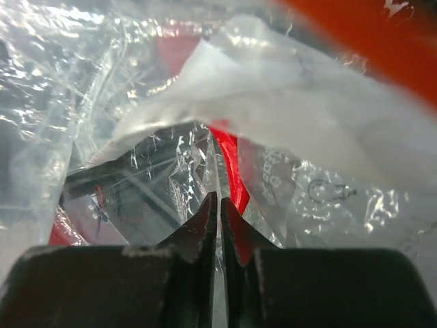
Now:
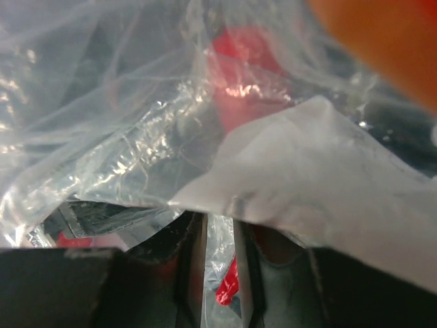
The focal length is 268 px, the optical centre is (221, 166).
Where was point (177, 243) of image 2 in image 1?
on the gripper
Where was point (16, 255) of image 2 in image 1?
on the gripper
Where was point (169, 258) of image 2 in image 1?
on the gripper
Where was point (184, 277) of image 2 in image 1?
on the gripper
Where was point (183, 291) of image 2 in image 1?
on the gripper
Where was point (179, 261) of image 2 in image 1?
on the gripper
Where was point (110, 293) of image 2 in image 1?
on the gripper
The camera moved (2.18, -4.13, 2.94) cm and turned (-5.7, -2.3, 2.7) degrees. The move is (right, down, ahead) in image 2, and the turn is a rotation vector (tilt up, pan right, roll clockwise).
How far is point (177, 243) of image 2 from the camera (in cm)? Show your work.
Match in image 1: it moves with the camera, so can't triangulate
Depth by eye ~ 8.3 cm
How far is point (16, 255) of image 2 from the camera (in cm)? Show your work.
Match in image 1: it moves with the camera, so can't triangulate
Depth by eye ~ 3.4 cm
